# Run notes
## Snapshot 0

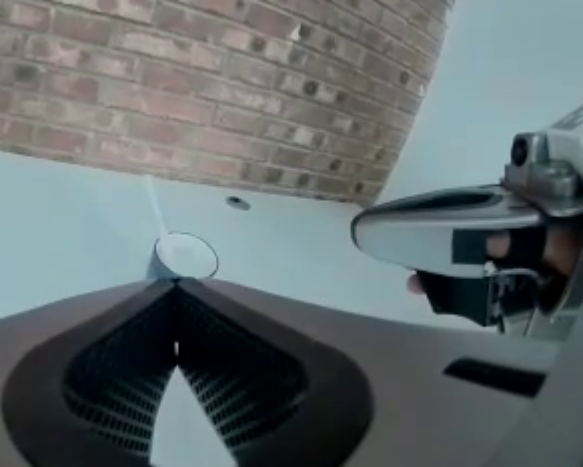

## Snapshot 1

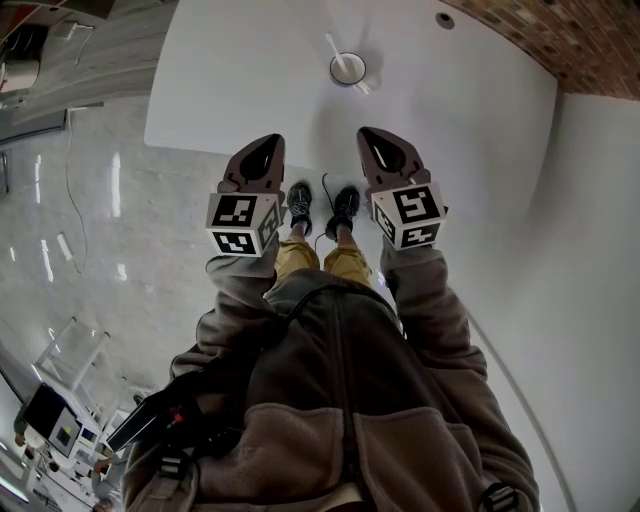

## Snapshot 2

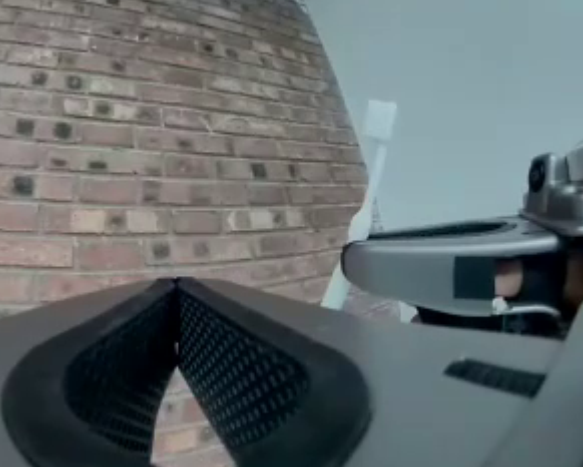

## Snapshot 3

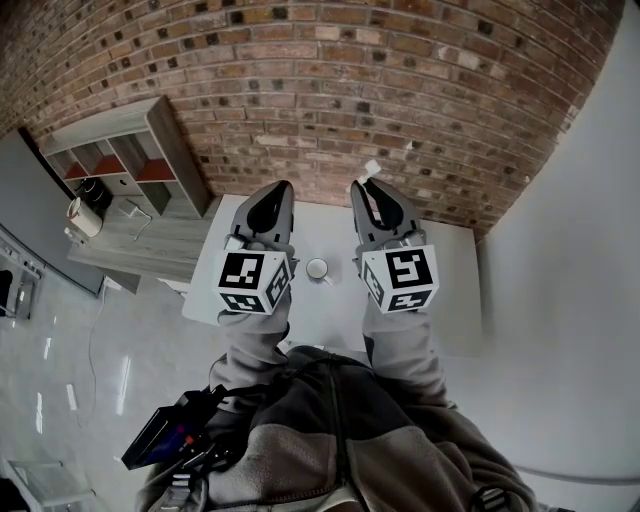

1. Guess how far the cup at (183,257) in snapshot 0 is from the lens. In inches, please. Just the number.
14
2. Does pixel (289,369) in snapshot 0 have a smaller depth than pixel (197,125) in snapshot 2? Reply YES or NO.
YES
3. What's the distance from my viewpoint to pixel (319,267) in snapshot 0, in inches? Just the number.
25
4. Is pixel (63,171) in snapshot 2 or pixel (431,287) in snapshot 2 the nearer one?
pixel (431,287) in snapshot 2
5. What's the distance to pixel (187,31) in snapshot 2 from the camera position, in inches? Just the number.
26
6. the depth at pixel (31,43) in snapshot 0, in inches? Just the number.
12
